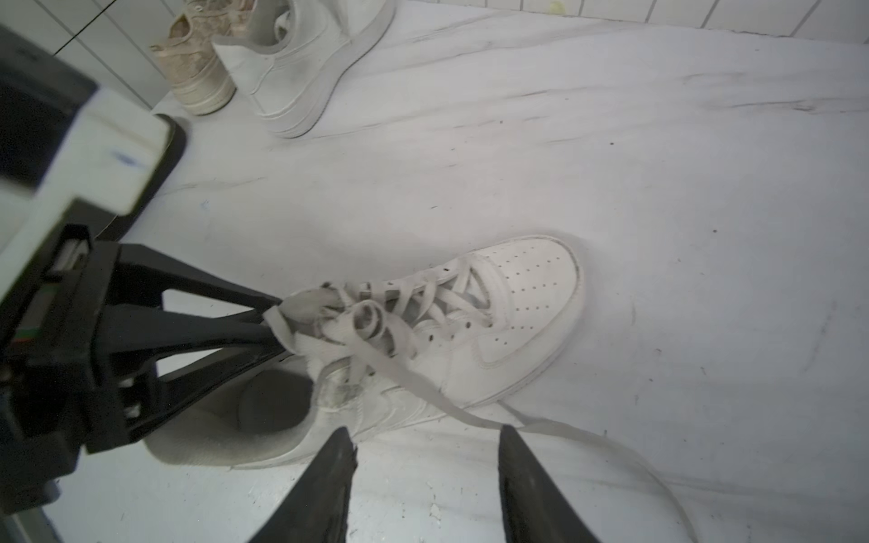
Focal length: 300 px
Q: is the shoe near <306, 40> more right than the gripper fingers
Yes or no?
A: No
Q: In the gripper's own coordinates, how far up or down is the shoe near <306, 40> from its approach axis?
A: Up by 15.4 cm
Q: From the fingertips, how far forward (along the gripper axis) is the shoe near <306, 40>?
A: 36.1 cm
